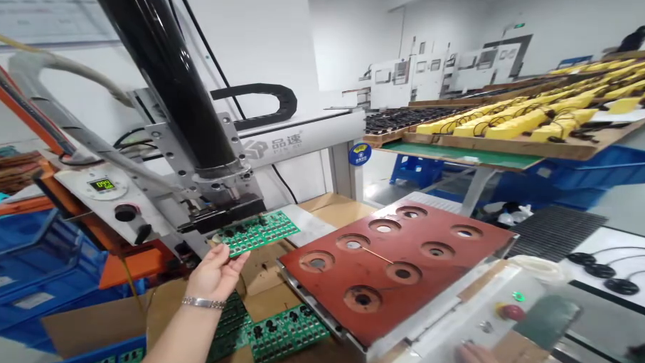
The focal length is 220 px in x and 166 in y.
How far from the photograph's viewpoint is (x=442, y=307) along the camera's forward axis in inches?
12.84

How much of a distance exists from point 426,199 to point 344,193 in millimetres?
1046

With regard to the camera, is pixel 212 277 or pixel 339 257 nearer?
pixel 212 277

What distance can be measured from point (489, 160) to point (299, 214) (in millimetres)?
834

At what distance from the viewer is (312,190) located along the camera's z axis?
840 mm

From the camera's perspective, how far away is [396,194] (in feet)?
7.461

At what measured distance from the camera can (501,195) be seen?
1.900 metres

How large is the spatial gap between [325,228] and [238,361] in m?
0.418

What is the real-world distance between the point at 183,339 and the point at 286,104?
0.572 metres

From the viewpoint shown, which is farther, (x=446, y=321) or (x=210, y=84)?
(x=210, y=84)

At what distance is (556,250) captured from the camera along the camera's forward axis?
2.310 ft

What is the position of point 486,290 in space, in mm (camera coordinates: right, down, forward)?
(283, 251, 388)

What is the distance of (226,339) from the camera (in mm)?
402

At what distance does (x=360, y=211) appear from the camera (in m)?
0.670

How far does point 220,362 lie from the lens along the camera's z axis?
0.365 metres

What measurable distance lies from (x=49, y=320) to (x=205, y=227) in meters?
1.012

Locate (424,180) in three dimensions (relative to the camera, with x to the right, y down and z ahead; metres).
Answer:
(0.965, 0.005, 2.291)

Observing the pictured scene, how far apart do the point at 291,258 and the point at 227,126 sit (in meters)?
0.293

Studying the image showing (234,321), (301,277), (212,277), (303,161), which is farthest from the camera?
(303,161)

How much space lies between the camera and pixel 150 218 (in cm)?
37.5

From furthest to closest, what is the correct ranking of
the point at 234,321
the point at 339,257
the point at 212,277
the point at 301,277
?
the point at 234,321
the point at 339,257
the point at 301,277
the point at 212,277

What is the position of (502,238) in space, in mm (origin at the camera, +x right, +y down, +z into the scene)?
(290, 125, 384)
